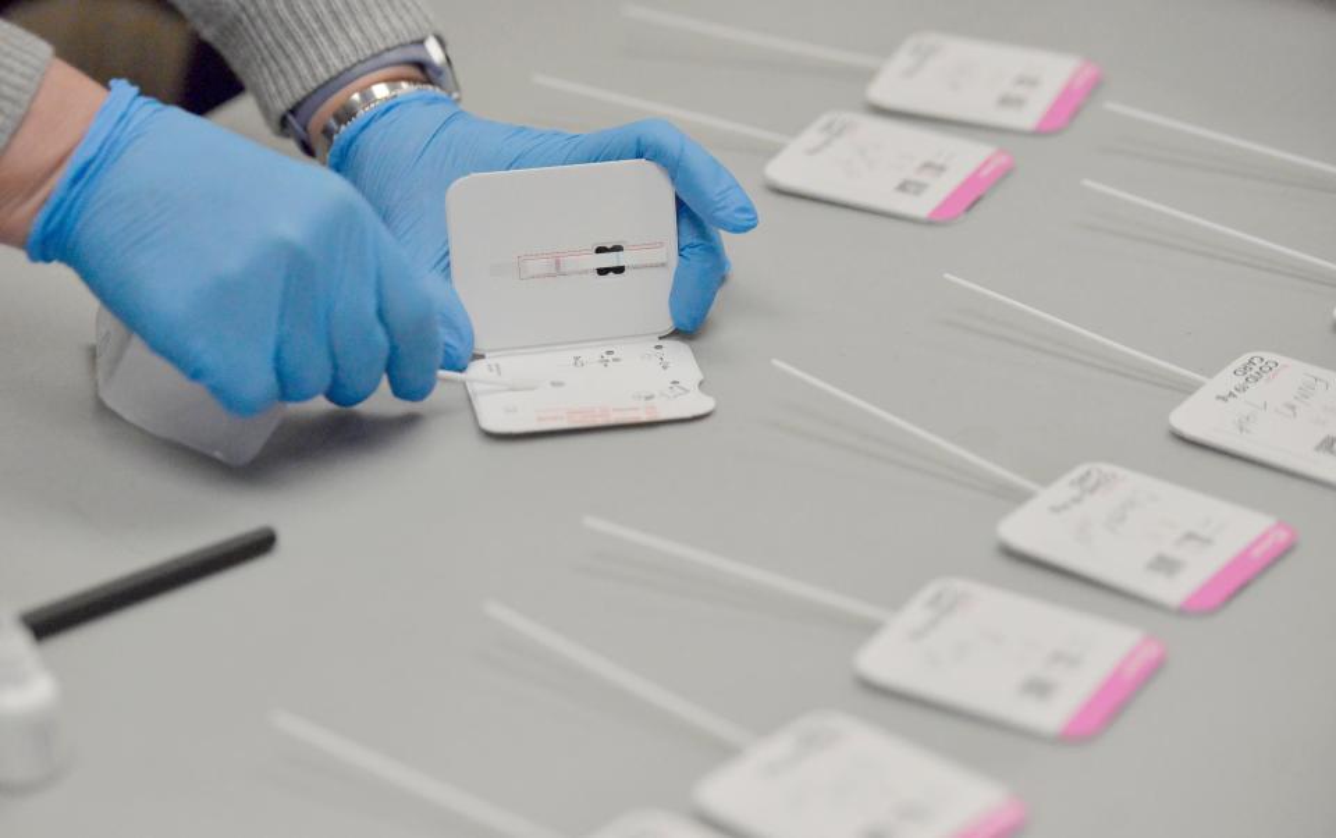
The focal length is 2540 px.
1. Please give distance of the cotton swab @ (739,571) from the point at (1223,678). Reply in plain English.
About 16 centimeters.
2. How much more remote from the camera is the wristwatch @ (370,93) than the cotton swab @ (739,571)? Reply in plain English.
My estimate is 23 centimeters.
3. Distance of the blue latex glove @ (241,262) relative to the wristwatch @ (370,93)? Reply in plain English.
22 centimeters
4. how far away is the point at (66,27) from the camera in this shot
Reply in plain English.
I'd estimate 136 centimeters.
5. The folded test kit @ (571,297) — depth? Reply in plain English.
Looks like 94 centimeters.
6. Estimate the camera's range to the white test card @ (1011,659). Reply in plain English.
About 78 centimeters from the camera.
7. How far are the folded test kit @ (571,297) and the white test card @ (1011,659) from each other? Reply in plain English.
That's roughly 25 centimeters.
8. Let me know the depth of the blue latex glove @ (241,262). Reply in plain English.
Looks like 86 centimeters.
